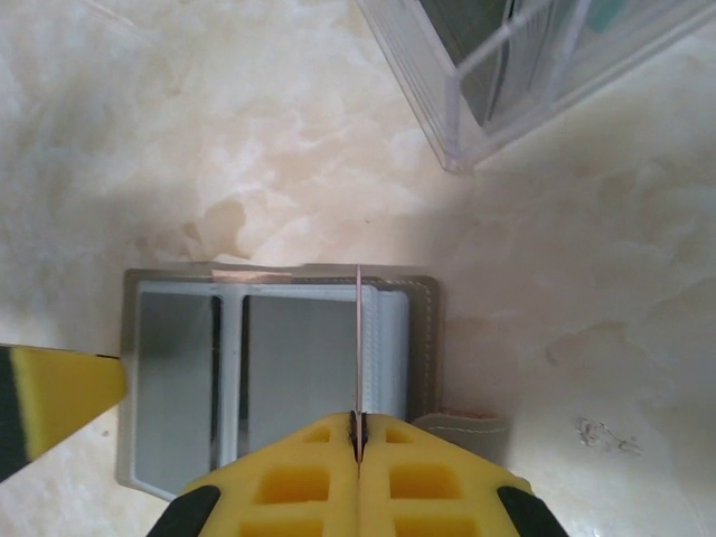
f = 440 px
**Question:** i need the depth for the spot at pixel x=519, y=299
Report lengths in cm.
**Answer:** 12.9 cm or so.

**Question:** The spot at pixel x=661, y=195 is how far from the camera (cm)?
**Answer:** The camera is 11.2 cm from the spot at pixel x=661, y=195.

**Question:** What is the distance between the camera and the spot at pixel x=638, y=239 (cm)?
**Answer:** 11.5 cm.

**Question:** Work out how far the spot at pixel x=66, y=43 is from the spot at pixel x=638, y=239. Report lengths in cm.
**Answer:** Looks like 32.3 cm.

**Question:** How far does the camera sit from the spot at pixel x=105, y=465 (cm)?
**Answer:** Depth: 22.8 cm.

